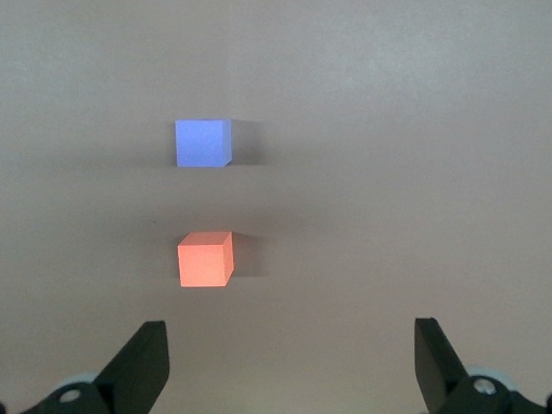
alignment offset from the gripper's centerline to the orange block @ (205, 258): 0.139m left, 0.101m down
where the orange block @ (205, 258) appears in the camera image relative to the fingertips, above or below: above
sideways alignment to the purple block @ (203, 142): 0.134m left
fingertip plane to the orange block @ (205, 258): 0.395m
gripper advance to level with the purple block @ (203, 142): 0.384m
